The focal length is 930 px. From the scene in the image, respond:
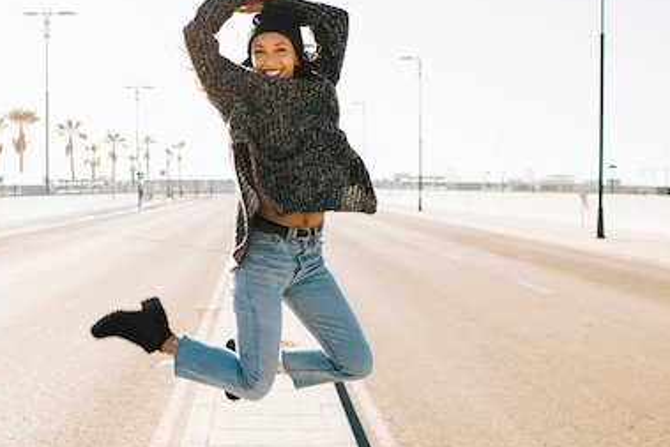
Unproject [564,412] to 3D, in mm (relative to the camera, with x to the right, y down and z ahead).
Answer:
(1676, 1384, 6880)

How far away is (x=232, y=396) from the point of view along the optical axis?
389 cm

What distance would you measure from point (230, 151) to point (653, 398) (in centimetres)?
507

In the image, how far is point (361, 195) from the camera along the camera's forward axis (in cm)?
367

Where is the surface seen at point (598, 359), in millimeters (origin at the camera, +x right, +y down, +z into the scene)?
(2538, 1317, 9127)

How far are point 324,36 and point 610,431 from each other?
3819 mm

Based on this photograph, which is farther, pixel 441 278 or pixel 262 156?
pixel 441 278

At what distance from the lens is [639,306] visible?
43.3ft

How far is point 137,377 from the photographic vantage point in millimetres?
8231

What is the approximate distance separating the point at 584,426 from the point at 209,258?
15463mm

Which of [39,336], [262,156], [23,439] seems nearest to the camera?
[262,156]

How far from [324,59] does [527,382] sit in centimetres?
491

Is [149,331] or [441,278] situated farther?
[441,278]

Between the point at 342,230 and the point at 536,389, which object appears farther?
the point at 342,230

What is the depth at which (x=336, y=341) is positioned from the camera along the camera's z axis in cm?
379

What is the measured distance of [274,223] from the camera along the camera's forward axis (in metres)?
3.60

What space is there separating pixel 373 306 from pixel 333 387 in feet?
17.8

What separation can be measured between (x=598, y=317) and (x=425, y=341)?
319 centimetres

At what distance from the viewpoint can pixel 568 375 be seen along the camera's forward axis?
8.31m

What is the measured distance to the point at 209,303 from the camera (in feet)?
42.8

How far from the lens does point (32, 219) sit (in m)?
39.6

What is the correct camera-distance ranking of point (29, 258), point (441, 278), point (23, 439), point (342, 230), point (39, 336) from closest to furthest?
point (23, 439) → point (39, 336) → point (441, 278) → point (29, 258) → point (342, 230)

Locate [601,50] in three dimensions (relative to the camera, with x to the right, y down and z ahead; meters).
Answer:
(8.34, -5.42, 29.99)
